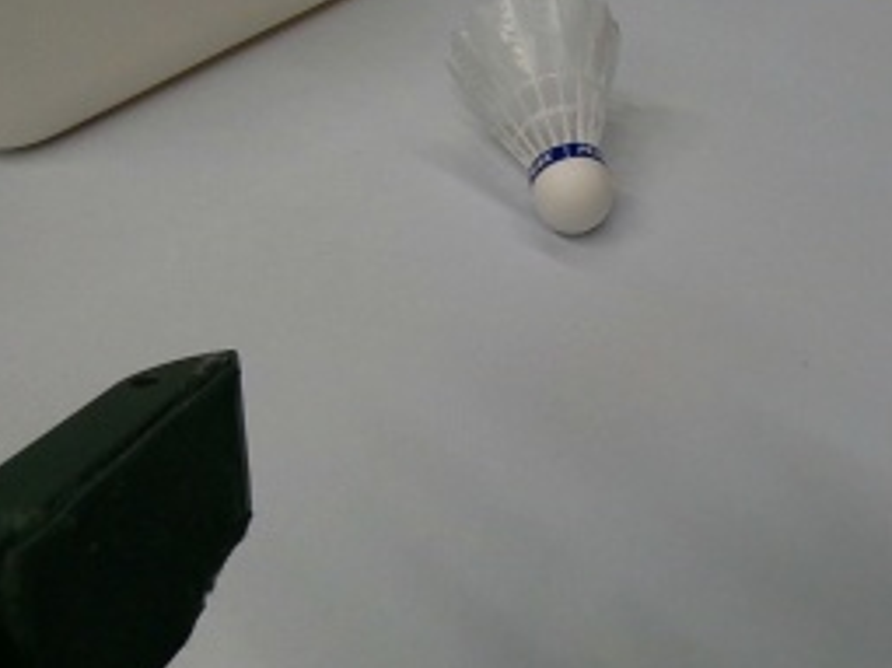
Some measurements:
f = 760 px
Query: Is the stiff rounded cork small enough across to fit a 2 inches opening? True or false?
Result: true
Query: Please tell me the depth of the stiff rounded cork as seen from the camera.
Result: 9.2 inches
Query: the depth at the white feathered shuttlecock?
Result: 9.6 inches
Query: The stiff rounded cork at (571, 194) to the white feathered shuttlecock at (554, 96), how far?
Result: 1.4 inches
